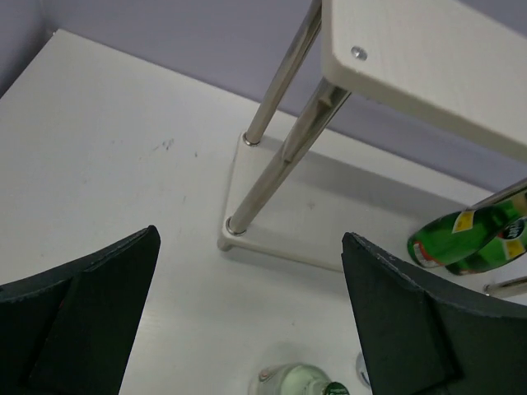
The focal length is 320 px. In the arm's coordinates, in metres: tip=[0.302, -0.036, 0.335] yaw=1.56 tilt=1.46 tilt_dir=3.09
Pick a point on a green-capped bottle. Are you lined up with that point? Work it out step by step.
Green-capped bottle: pixel (459, 234)
Spot straight below the gripper: (164, 342)
Error right in the picture ≈ 0.358 m
Error up in the picture ≈ 0.142 m
Picture right, in the arm's axes = (cos(yaw), sin(yaw)) = (cos(1.56), sin(1.56)) = (0.011, 1.000)
Picture up, in the arm's axes = (-sin(yaw), cos(yaw)) = (-1.000, 0.011)
Move = error right × picture right + error up × picture up = 0.358 × (0.011, 1.000) + 0.142 × (-1.000, 0.011) = (-0.138, 0.360) m
Goal = tip + move = (0.302, -0.036) + (-0.138, 0.360) = (0.164, 0.324) m
Length of the move = √((-0.138)² + 0.360²) = 0.386 m
Lined up (within 0.02 m)? 0.386 ≥ 0.02, so no
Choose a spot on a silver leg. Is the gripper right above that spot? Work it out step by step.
Silver leg: pixel (310, 28)
Spot straight below the gripper: (164, 342)
Error right in the picture ≈ 0.069 m
Error up in the picture ≈ 0.279 m
Picture right, in the arm's axes = (cos(yaw), sin(yaw)) = (cos(1.56), sin(1.56)) = (0.011, 1.000)
Picture up, in the arm's axes = (-sin(yaw), cos(yaw)) = (-1.000, 0.011)
Move = error right × picture right + error up × picture up = 0.069 × (0.011, 1.000) + 0.279 × (-1.000, 0.011) = (-0.278, 0.072) m
Goal = tip + move = (0.302, -0.036) + (-0.278, 0.072) = (0.024, 0.036) m
Length of the move = √((-0.278)² + 0.072²) = 0.287 m
Lined up (within 0.02 m)? 0.287 ≥ 0.02, so no
